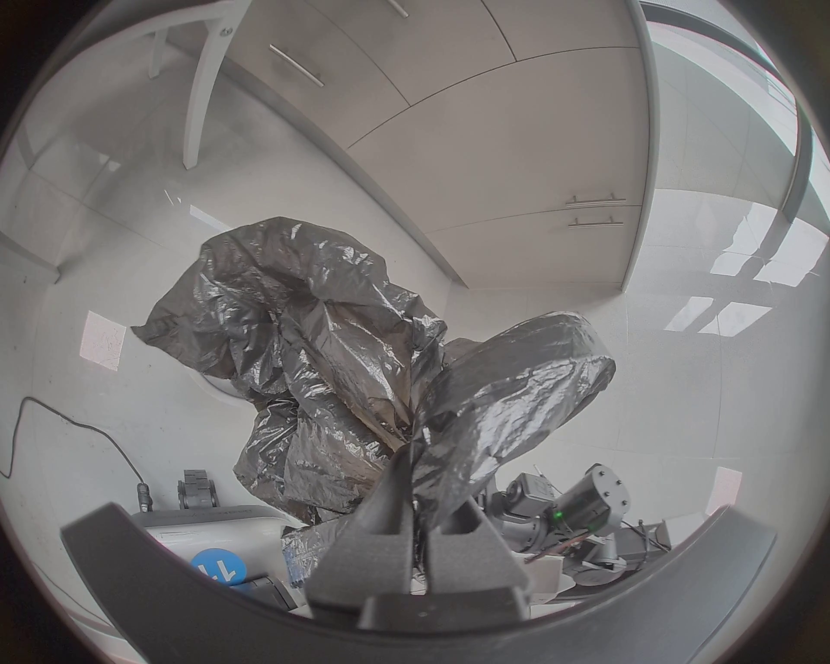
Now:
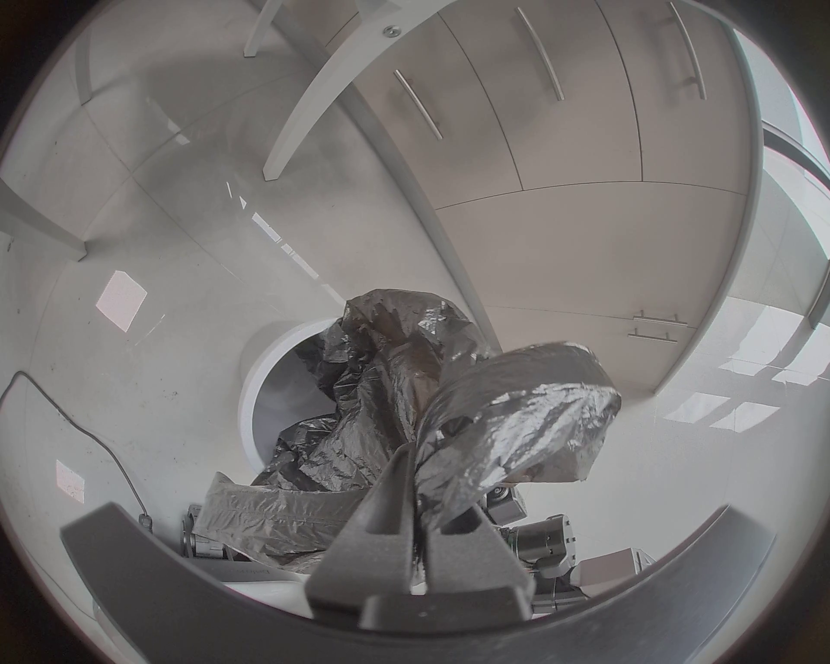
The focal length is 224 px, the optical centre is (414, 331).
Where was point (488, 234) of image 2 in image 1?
[397, 158]
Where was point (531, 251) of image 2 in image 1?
[442, 162]
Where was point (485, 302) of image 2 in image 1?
[424, 229]
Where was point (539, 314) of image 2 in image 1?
[477, 227]
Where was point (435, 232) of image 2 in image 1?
[357, 174]
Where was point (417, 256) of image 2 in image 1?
[345, 200]
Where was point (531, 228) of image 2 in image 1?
[432, 140]
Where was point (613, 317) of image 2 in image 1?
[547, 211]
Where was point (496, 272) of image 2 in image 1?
[420, 194]
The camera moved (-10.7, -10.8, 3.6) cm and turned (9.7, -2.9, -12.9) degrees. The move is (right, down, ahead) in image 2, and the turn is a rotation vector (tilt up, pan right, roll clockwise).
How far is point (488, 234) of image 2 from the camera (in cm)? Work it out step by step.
Match in image 1: (397, 158)
Lens distortion: too large to triangulate
Depth by eye ≈ 50.1 cm
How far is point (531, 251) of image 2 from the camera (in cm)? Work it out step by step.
Match in image 1: (442, 162)
Lens distortion: too large to triangulate
Depth by eye ≈ 47.8 cm
